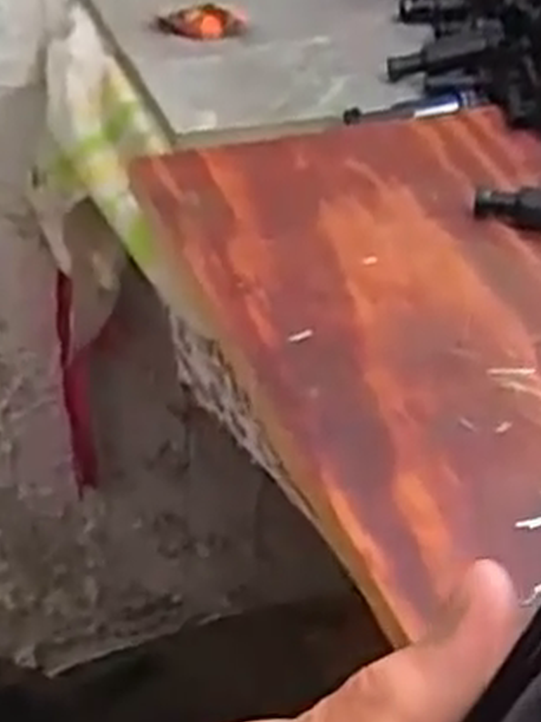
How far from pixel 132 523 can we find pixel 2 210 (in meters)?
0.426

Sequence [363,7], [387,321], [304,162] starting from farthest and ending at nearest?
[363,7]
[304,162]
[387,321]

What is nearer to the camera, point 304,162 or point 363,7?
point 304,162

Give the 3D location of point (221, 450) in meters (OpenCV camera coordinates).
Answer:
(-0.049, 0.090, 1.114)

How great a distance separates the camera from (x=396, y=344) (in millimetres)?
477

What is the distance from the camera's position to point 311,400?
1.479ft

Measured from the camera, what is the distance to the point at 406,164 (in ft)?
1.935

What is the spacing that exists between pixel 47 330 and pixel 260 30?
320mm

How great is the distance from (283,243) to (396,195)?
0.232 ft

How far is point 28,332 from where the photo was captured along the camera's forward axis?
91.9cm

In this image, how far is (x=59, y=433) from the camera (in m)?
1.012

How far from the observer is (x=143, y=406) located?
1.076 m

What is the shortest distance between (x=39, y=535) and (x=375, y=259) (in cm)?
71.2

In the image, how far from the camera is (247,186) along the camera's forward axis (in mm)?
564

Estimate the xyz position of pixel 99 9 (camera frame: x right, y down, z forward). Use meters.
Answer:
(-0.106, -0.219, 0.752)

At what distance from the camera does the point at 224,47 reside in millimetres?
703

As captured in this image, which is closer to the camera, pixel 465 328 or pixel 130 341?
pixel 465 328

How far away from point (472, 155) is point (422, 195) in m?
0.060

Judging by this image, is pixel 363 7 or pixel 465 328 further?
pixel 363 7

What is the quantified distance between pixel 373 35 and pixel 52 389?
16.53 inches

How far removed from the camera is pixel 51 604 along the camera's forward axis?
3.962ft

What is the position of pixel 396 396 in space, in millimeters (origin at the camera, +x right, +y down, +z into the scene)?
(52, 15, 456)

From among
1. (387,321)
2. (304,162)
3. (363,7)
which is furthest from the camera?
(363,7)
